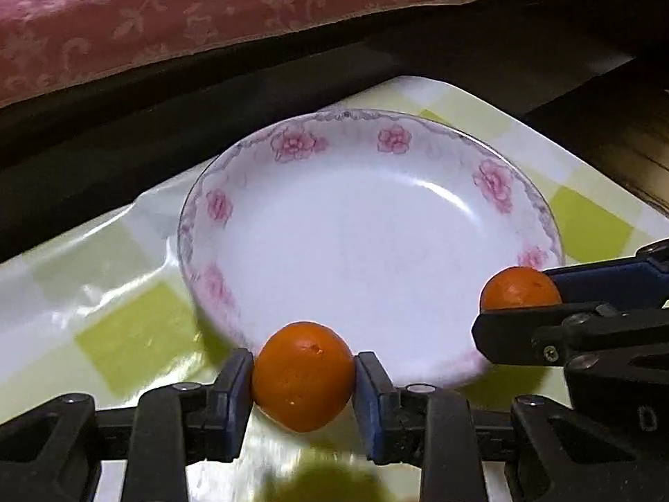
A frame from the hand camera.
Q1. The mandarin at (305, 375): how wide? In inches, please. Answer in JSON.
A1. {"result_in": 1.2}

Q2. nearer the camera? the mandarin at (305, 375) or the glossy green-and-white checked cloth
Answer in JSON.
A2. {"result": "mandarin"}

